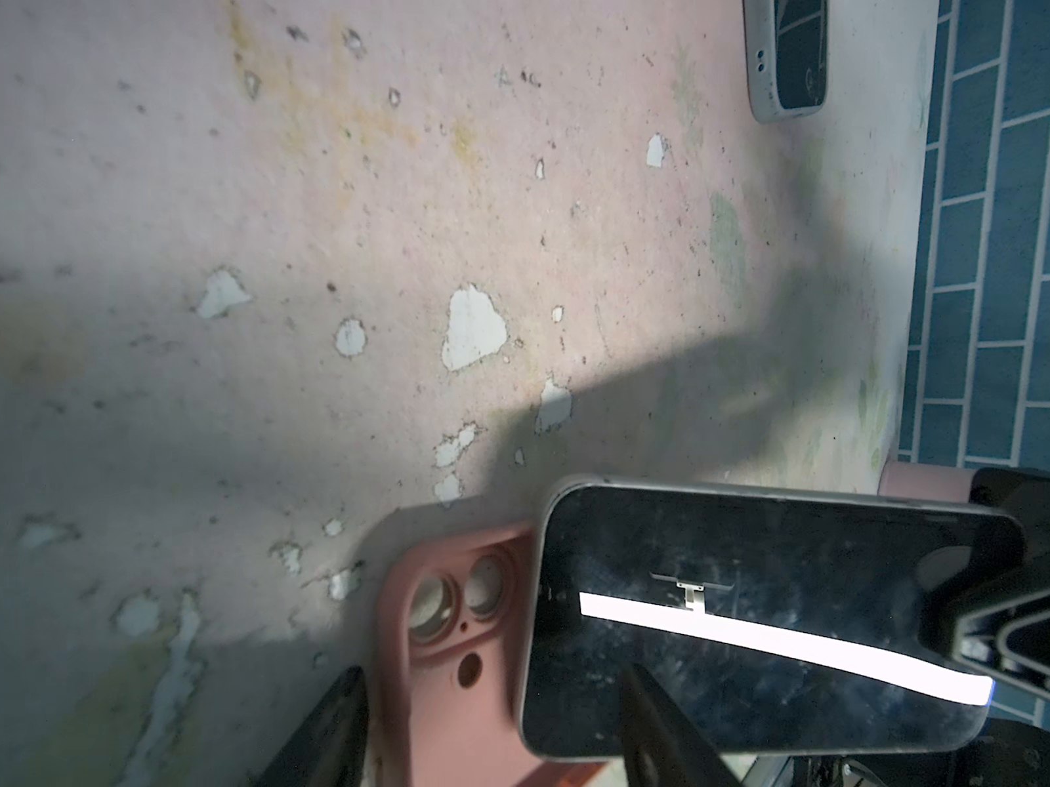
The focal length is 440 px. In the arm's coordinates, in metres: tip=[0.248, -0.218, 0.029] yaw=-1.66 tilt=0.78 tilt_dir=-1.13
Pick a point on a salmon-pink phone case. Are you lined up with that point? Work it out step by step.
Salmon-pink phone case: at (449, 679)
Spot straight below the gripper: (440, 650)
Error right in the image: about 0.002 m
Error up in the image: about -0.008 m
Image right, in the arm's axes = (cos(yaw), sin(yaw)) = (cos(-1.66), sin(-1.66)) = (-0.089, -0.996)
Image up, in the arm's axes = (-sin(yaw), cos(yaw)) = (0.996, -0.089)
Move = error right * image right + error up * image up = 0.002 * (-0.089, -0.996) + (-0.008) * (0.996, -0.089) = (-0.008, -0.001) m
New position = tip + move = (0.248, -0.218) + (-0.008, -0.001) = (0.240, -0.219) m
Length of the move = sqrt((-0.008)^2 + (-0.001)^2) = 0.008 m
Lined up (within 0.02 m)? 0.008 < 0.02, so yes
